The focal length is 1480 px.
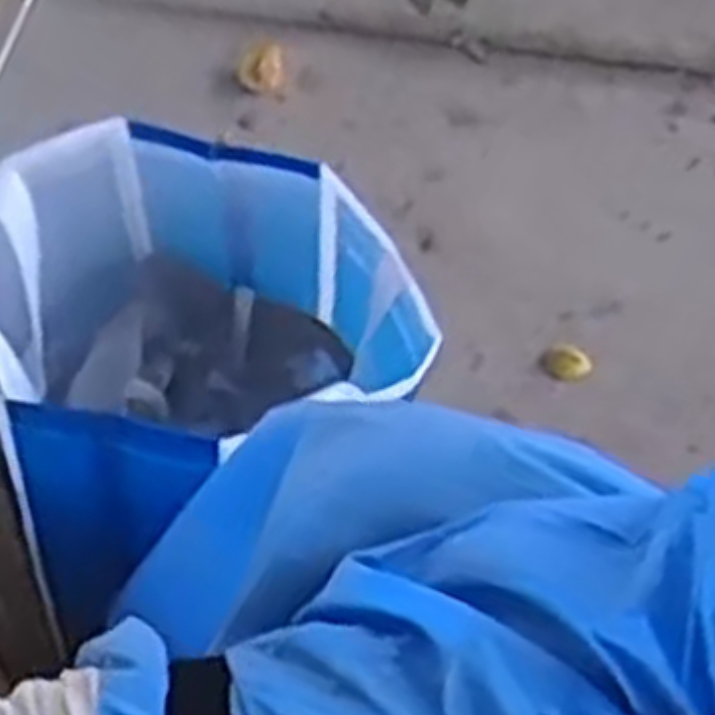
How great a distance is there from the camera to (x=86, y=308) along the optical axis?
945 millimetres

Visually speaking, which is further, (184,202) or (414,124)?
(414,124)

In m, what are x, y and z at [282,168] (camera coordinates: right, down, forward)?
(-0.042, -0.104, 0.837)

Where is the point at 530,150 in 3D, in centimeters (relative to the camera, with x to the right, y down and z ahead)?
(14.8, -17.5, 128.7)

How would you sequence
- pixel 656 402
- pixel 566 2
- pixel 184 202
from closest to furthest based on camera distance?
1. pixel 184 202
2. pixel 656 402
3. pixel 566 2

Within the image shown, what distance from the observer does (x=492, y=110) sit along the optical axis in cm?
131.3

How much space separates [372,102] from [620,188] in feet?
0.745

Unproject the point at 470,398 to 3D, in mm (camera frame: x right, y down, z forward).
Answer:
(86, 31, 1126)

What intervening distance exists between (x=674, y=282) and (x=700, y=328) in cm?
4.9

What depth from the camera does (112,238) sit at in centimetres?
92.8

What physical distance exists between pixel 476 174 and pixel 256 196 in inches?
16.65

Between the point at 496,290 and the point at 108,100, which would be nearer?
the point at 496,290

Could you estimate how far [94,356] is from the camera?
3.123ft

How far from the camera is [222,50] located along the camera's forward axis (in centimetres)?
134.2

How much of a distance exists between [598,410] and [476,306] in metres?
0.128

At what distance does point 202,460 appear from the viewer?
28.90 inches

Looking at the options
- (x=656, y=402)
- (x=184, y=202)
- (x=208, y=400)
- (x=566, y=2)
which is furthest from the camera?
(x=566, y=2)

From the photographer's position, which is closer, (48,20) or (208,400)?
(208,400)

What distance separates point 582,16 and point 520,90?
0.110 m

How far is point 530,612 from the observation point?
1.409 ft

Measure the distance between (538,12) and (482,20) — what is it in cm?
5.4

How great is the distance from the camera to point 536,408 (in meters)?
1.139

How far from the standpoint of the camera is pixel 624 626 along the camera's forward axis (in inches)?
16.42
